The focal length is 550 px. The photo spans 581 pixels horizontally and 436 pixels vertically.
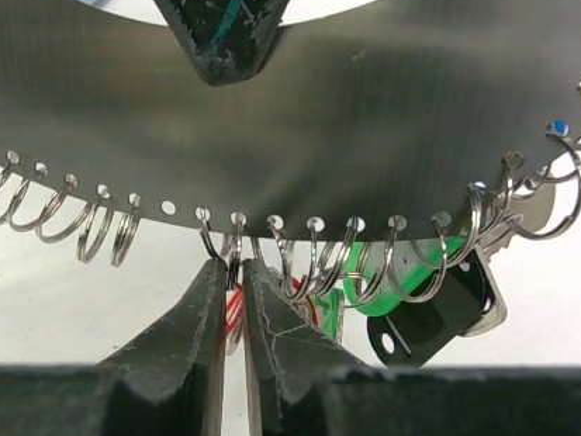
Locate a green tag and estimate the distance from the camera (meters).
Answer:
(403, 272), 0.141 meters

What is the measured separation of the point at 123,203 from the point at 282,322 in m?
0.066

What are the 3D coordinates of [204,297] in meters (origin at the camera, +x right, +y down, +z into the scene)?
(-0.017, 0.016, 0.109)

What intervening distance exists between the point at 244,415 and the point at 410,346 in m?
0.094

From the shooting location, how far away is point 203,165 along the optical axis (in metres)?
0.133

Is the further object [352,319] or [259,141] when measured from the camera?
[352,319]

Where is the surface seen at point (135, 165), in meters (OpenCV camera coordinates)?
(-0.039, -0.013, 0.135)

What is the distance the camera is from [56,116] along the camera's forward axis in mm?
132

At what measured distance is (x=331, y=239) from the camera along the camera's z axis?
0.448ft

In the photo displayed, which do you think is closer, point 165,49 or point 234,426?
point 165,49

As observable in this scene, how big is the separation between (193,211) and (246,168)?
2.0 cm

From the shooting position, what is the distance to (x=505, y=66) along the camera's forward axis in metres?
0.112

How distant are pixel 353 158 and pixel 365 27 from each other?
0.029m

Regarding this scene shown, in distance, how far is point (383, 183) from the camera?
12.8 centimetres

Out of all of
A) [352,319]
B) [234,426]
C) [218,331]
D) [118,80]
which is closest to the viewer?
[218,331]

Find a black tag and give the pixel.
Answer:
(425, 324)

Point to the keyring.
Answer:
[328,274]

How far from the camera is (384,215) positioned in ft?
0.433

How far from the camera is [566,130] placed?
11.5 centimetres

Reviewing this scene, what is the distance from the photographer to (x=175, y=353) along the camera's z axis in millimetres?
81
